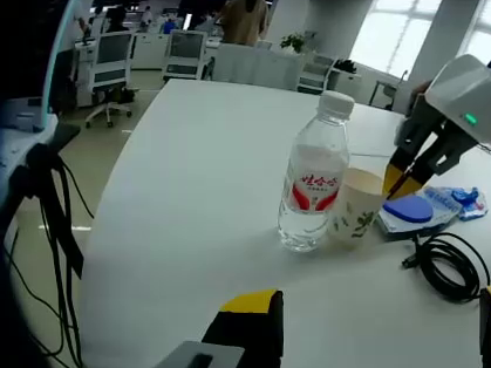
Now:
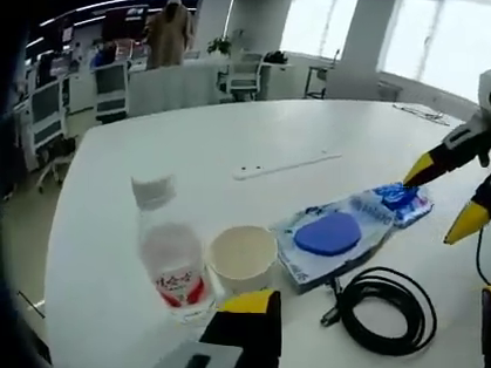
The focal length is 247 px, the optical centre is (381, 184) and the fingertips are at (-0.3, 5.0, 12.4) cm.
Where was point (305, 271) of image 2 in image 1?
[392, 225]
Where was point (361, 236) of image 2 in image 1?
[433, 215]
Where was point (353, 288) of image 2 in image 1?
[428, 246]
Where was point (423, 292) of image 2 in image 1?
[481, 258]
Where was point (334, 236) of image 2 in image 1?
[413, 209]
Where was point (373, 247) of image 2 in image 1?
[443, 224]
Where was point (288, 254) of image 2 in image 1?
[380, 212]
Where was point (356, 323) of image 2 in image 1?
[432, 266]
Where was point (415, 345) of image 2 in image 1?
[473, 295]
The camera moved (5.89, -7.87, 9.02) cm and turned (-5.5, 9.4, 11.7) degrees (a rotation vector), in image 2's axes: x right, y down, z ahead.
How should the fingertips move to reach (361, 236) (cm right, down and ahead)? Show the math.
In image 1: (433, 215)
Lens distortion: small
With the camera's turn undone = (433, 215) rotated by (5.5, -9.4, -11.7) degrees = (394, 184)
Disparity in y = 184 - 236 = -52 px
Pixels from centre = 184 - 184 = 0 px
Depth = (focal length * move down - pixels from centre * move ahead) / disparity = (247 * (-7.87) - 0 * 9.02) / (-52) = (-1943.89 - 0) / (-52) = -1943.89 / (-52) = 37.4 cm
Right of the camera ≈ -3.1 cm
Down from the camera ≈ 8.0 cm
From the fingertips = (right, down, depth) - fingertips = (-3.1, 8.0, 37.4) - (-0.3, 5.0, 12.4) = (-2.8, 3.0, 25.0) cm
Between the fingers? no
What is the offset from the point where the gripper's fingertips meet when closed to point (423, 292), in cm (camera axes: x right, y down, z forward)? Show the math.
In image 1: (481, 258)
Lens distortion: large, but it has little effect on this depth
With the camera's turn undone = (481, 258) rotated by (5.5, -9.4, -11.7) degrees = (445, 214)
Disparity in y = 214 - 292 = -78 px
Pixels from centre = 214 - 184 = 30 px
Depth = (focal length * move down - pixels from centre * move ahead) / disparity = (247 * (-7.87) - 30 * 9.02) / (-78) = (-1943.89 - 270.6) / (-78) = -2214.49 / (-78) = 28.4 cm
Right of the camera ≈ 5.2 cm
Down from the camera ≈ 13.4 cm
From the fingertips = (right, down, depth) - fingertips = (5.2, 13.4, 28.4) - (-0.3, 5.0, 12.4) = (5.5, 8.4, 16.0) cm
Between the fingers? no
